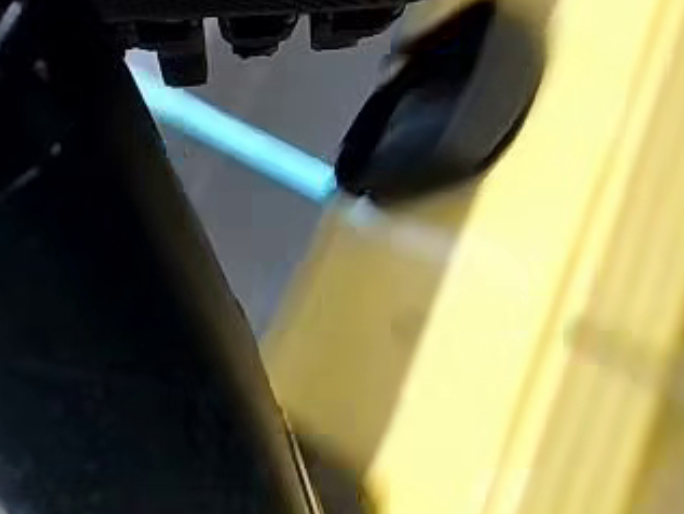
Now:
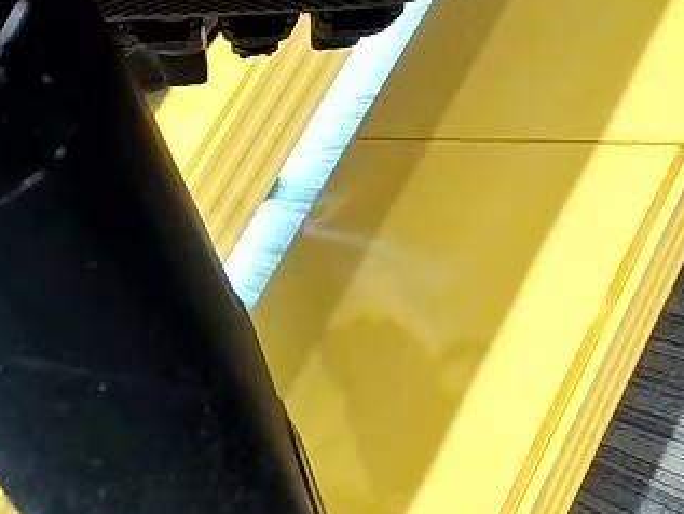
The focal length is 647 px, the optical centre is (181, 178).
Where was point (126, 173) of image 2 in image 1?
on the gripper
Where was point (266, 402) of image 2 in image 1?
on the gripper
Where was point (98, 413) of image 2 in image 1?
on the gripper
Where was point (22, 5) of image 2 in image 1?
on the gripper
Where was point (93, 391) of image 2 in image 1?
on the gripper
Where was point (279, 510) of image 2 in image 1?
on the gripper
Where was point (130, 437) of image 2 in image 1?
on the gripper
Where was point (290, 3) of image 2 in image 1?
on the gripper
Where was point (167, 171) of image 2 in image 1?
on the gripper
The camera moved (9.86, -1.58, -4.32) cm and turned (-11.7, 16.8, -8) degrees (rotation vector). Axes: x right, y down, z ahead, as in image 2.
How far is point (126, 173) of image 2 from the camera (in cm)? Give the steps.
In image 1: it moves with the camera, so can't triangulate
Depth ≈ 6.1 cm
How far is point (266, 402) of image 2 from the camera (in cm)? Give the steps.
In image 1: it moves with the camera, so can't triangulate
Depth ≈ 7.2 cm
